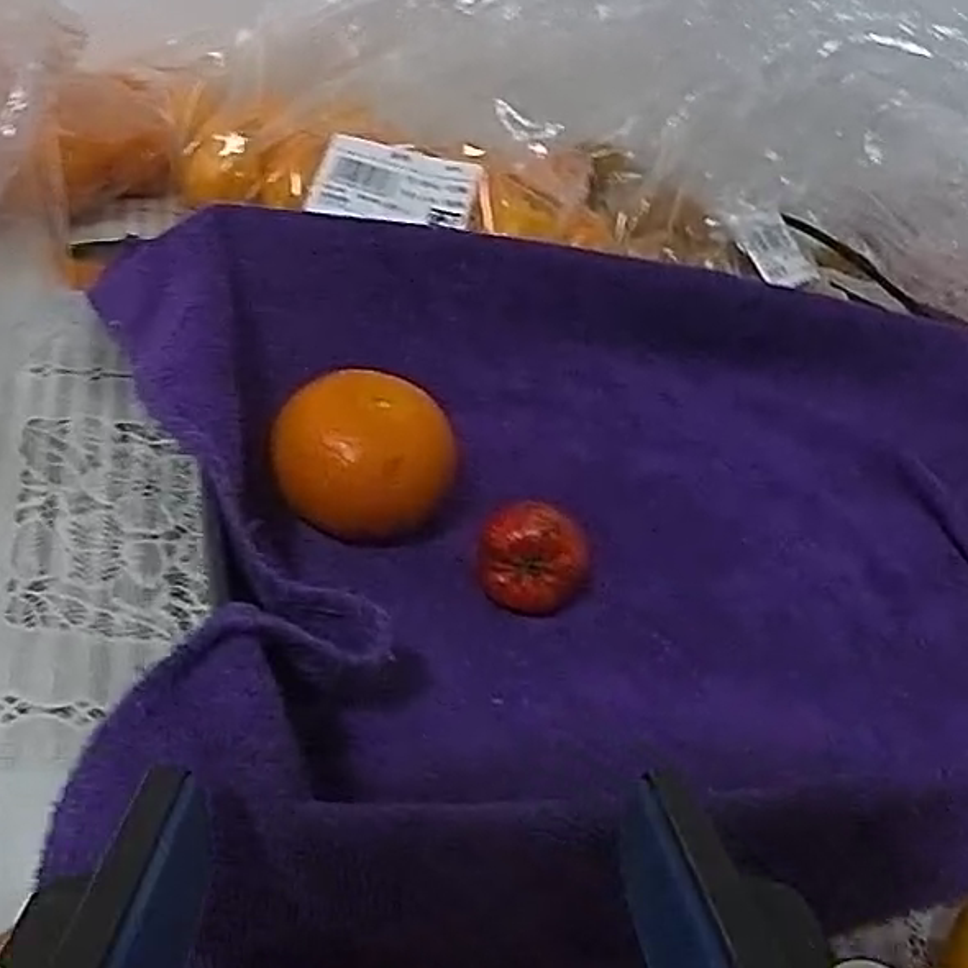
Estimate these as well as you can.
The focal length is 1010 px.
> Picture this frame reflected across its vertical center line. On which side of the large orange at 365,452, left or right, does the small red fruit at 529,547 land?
left
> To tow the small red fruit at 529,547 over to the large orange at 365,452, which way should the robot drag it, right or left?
left
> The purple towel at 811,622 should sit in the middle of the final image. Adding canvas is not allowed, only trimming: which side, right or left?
left
